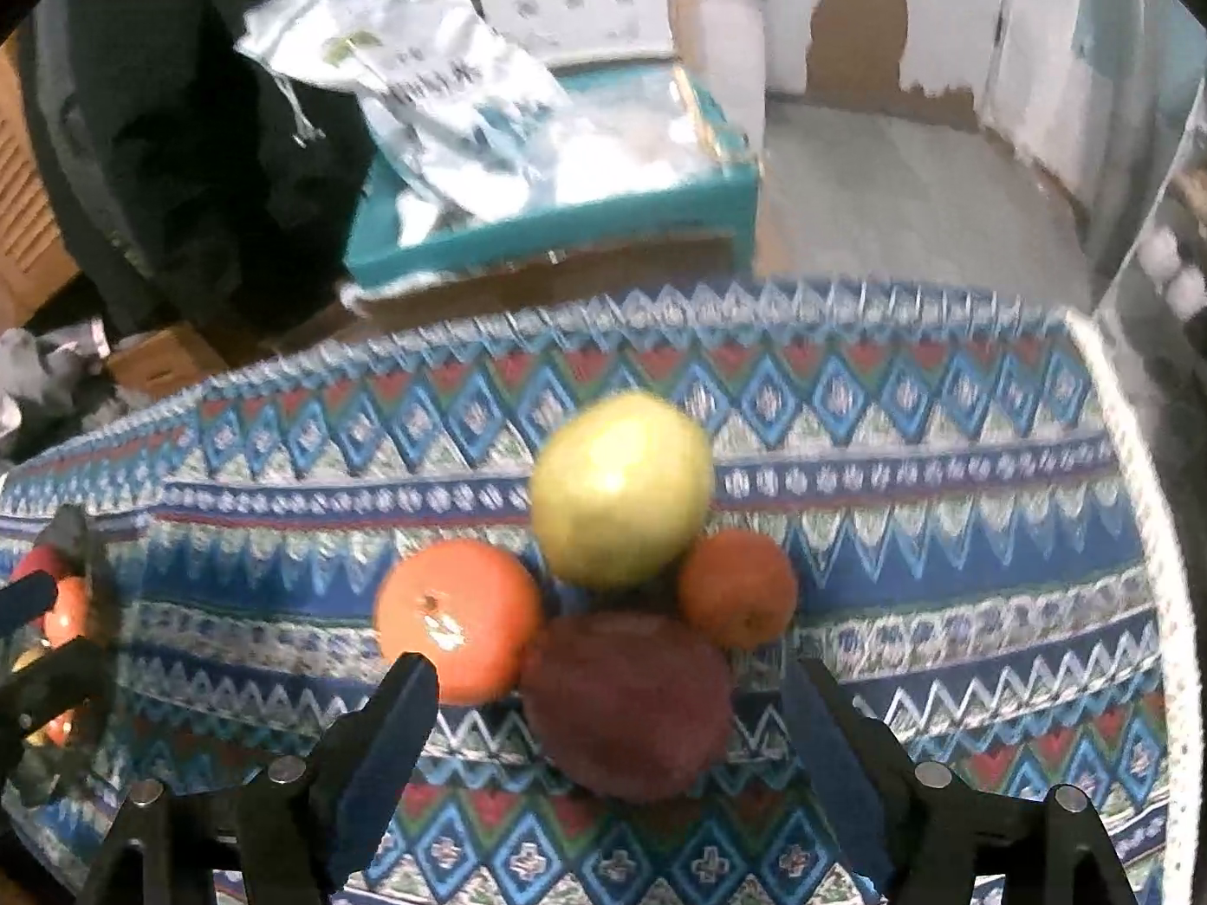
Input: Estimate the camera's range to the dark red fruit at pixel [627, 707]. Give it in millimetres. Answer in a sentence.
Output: The depth at the dark red fruit at pixel [627, 707] is 152 mm.
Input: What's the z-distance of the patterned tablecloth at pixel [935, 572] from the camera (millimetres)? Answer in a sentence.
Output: From where the picture was taken, the patterned tablecloth at pixel [935, 572] is about 209 mm away.
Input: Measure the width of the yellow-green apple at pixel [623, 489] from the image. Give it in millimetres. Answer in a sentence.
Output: Measured across, the yellow-green apple at pixel [623, 489] comes to 74 mm.
